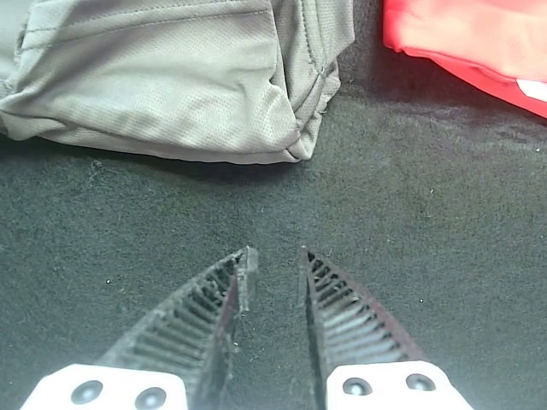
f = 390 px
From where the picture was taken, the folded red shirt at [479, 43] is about 19.2 cm away.
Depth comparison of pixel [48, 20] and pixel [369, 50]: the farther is pixel [369, 50].
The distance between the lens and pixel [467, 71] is 20.4 cm.
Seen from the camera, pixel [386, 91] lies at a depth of 22.1 cm.
